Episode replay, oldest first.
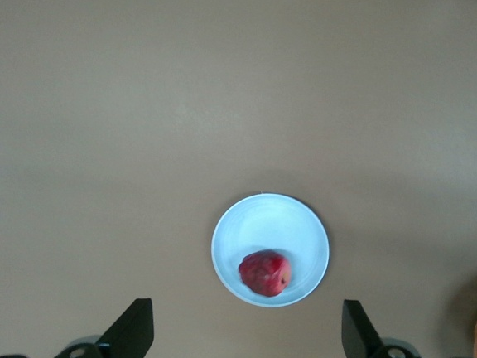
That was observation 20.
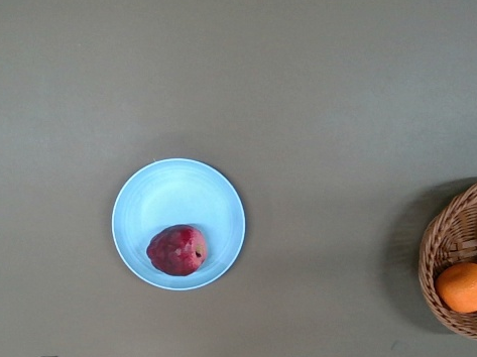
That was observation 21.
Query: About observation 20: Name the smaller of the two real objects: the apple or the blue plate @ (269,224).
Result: apple
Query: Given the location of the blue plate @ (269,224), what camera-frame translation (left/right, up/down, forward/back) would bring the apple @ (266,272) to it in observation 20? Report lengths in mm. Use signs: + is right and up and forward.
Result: [6, 73, 42]
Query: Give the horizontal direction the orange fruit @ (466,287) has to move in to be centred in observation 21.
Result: left
